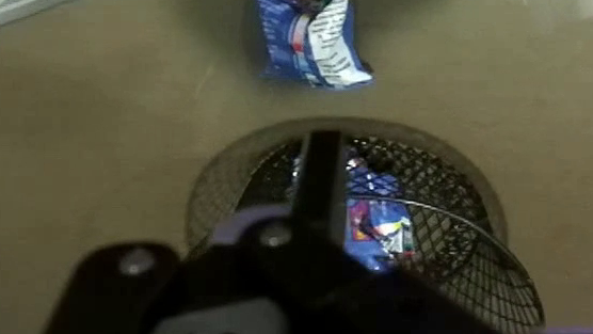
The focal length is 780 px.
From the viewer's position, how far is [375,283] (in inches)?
3.87

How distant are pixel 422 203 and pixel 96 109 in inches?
8.01

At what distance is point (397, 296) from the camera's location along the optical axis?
9.6 centimetres

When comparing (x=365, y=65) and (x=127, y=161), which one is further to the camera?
(x=127, y=161)

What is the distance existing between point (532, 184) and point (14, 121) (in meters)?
0.32

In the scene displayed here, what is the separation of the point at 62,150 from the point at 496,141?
267 mm

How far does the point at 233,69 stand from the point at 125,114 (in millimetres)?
75

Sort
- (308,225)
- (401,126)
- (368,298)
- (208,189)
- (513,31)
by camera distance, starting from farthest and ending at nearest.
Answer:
1. (208,189)
2. (401,126)
3. (513,31)
4. (308,225)
5. (368,298)

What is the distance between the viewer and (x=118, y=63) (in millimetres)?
470

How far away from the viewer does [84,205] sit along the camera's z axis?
53.2 cm

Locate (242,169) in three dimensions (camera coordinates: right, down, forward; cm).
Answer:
(-3.2, 0.1, 49.8)

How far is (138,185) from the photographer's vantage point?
0.52 m

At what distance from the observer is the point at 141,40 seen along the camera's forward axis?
0.46 metres

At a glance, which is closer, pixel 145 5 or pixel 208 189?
pixel 145 5

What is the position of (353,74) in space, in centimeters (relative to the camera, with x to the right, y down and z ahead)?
(3.1, -5.0, 41.8)

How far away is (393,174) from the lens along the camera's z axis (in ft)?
1.56

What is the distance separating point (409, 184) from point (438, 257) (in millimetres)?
53

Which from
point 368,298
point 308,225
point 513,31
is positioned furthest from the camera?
point 513,31

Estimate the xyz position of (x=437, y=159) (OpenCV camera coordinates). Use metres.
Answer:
(0.086, -0.004, 0.471)

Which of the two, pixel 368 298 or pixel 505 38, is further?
pixel 505 38

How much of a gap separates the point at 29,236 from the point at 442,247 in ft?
0.89

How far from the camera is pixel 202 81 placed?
468 mm

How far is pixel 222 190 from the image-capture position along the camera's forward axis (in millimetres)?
509
